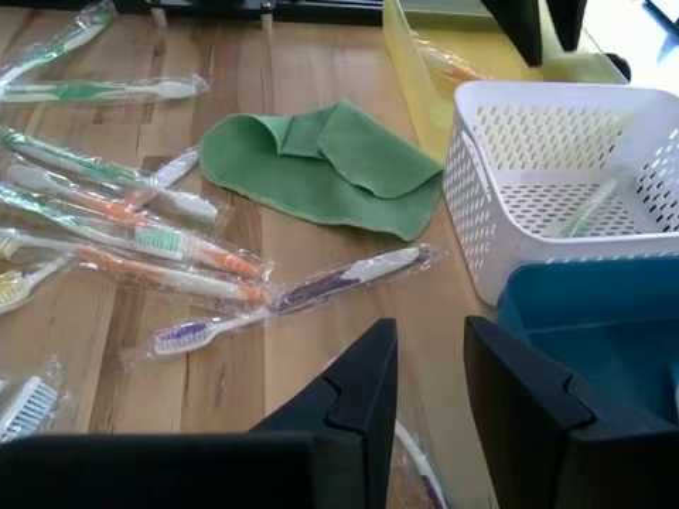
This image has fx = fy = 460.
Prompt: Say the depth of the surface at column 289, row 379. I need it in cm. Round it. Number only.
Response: 26

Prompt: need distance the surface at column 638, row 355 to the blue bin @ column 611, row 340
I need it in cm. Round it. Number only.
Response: 2

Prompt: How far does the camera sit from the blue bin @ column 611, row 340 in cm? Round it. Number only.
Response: 29

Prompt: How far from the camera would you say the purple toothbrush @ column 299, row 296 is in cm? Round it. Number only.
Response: 30

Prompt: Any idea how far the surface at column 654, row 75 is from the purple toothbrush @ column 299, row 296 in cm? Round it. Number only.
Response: 265

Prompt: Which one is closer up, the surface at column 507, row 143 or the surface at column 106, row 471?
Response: surface at column 106, row 471

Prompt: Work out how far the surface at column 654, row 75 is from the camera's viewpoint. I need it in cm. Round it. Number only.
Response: 216

